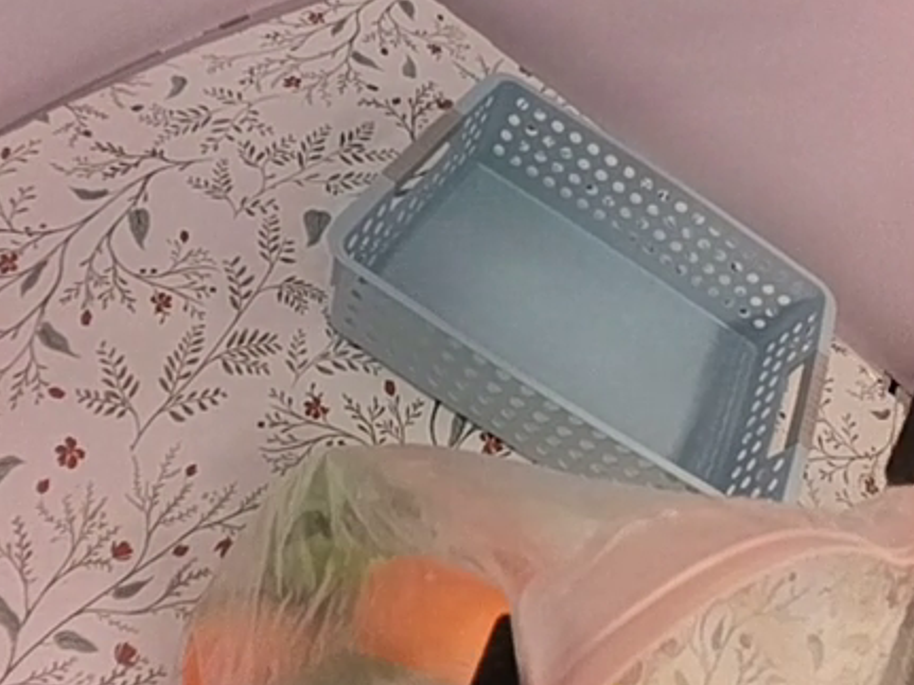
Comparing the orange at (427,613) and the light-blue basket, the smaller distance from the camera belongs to the orange.
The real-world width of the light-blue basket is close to 293 millimetres.
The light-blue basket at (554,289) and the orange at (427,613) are 307 millimetres apart.
